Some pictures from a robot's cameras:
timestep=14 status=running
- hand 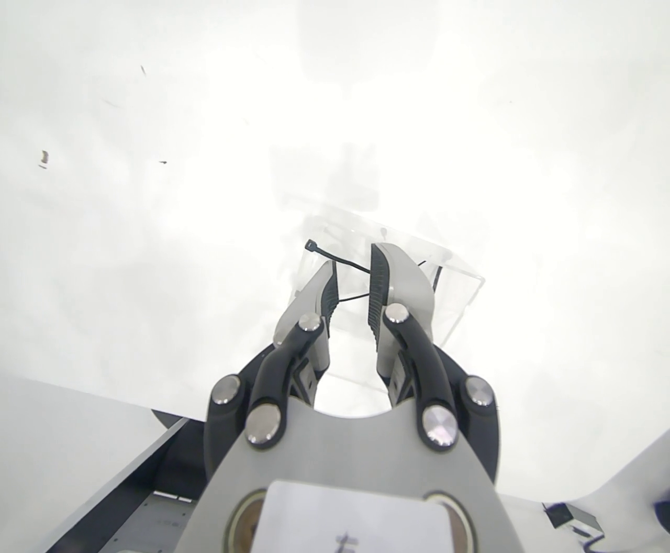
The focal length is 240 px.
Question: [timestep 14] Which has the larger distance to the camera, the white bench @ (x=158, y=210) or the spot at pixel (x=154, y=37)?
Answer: white bench @ (x=158, y=210)

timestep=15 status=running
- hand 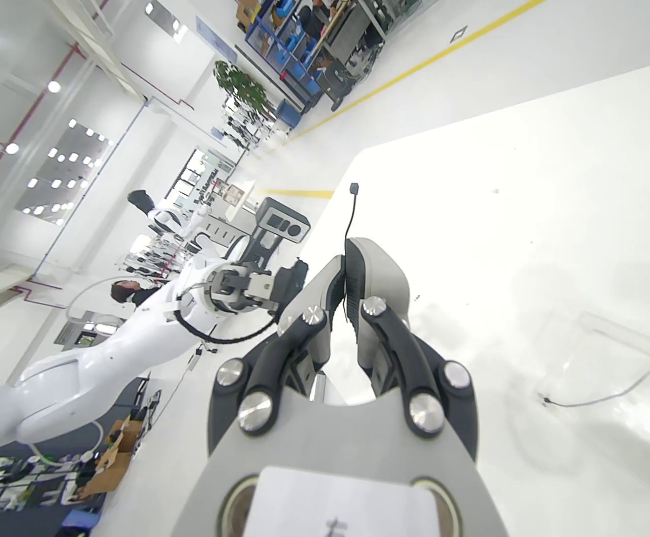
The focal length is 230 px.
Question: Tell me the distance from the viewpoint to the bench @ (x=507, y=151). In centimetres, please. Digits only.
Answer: 36.9

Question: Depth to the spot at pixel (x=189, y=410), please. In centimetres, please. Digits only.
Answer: 250.2

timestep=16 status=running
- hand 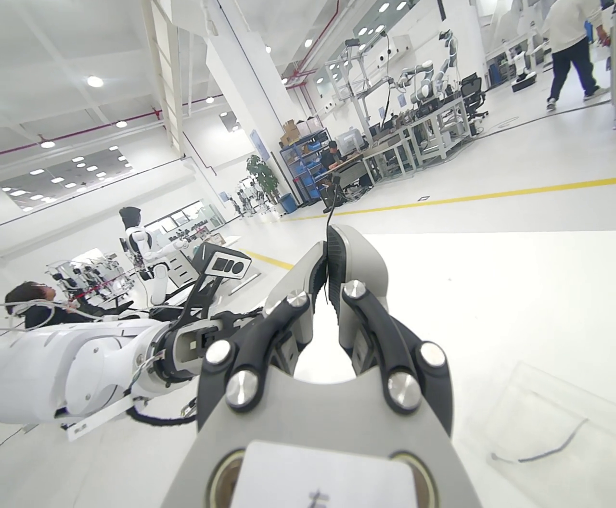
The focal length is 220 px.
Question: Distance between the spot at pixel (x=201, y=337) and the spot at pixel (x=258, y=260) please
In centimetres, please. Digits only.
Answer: 342.8

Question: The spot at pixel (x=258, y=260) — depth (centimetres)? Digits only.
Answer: 346.9

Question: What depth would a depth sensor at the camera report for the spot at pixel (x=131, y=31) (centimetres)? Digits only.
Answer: 421.2

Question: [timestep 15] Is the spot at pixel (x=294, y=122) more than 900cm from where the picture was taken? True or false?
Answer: false

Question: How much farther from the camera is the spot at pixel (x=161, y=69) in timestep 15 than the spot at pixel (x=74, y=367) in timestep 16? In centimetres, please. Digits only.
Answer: 447.1

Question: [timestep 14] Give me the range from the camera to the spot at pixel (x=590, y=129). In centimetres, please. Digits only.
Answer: 12.7

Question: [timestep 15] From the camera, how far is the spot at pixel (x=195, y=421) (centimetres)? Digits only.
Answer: 227.5

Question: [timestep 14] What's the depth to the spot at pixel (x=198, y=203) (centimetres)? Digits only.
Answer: 15.2

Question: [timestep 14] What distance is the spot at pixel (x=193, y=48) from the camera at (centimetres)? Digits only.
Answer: 12.3

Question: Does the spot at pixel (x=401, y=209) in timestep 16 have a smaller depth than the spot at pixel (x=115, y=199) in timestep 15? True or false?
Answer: true

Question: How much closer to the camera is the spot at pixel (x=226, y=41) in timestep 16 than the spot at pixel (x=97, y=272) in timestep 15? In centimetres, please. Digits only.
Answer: 87.9

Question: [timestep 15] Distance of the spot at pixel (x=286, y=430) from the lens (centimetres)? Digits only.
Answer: 5.5

